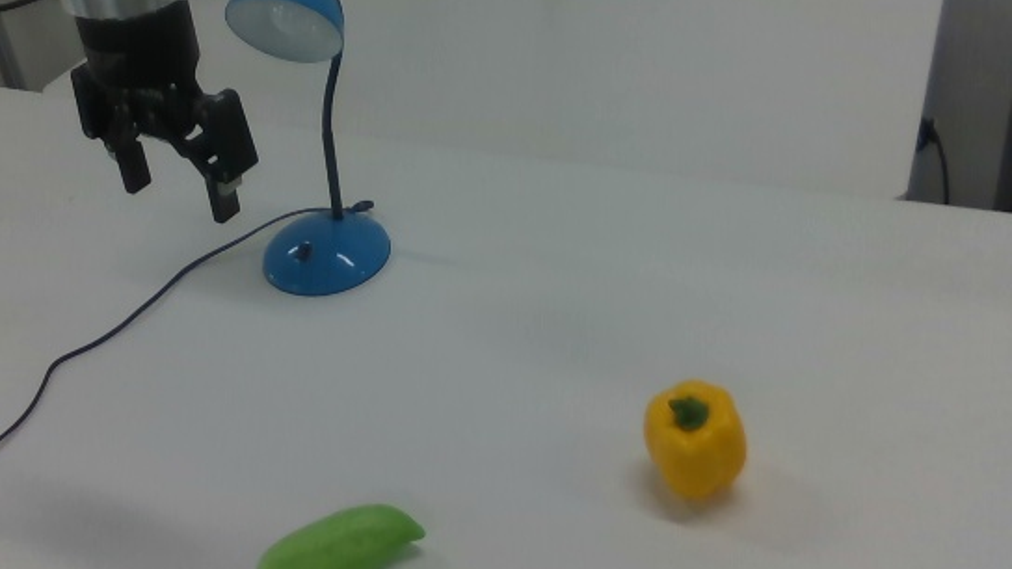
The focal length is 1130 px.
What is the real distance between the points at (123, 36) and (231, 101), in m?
0.082
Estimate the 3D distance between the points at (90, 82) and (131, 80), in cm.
8.5
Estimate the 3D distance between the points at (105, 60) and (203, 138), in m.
0.088
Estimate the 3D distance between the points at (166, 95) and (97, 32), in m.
0.065
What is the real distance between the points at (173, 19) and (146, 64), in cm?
3.5
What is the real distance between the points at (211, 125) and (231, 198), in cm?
6.9
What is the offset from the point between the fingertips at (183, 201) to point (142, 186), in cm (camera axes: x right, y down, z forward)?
-3.6, -1.1, 2.2
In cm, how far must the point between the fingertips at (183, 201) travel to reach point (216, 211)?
5.1
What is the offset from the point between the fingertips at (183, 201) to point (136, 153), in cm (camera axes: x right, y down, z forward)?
-3.7, -3.7, 0.9
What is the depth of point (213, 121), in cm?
75.5
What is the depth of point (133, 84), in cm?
75.1
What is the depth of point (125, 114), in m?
0.796
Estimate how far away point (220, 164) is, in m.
0.776
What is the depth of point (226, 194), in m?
0.801
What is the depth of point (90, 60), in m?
0.758
